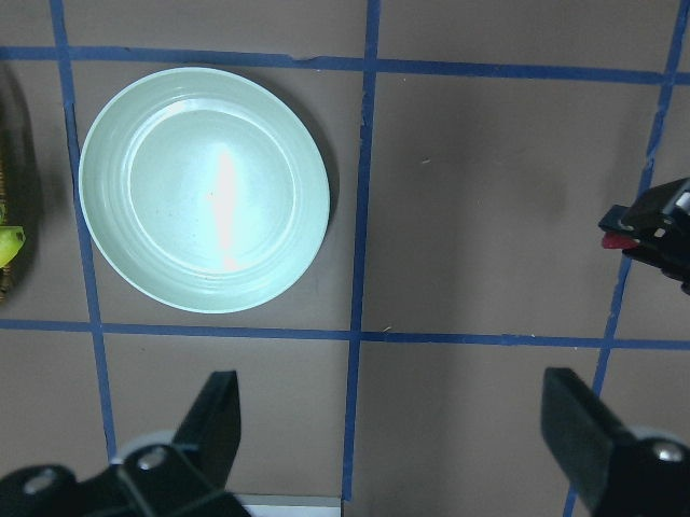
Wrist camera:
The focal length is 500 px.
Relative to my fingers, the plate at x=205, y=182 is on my left.
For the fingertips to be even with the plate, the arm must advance 0.272 m.
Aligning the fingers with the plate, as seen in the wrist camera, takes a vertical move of 0.045 m up.
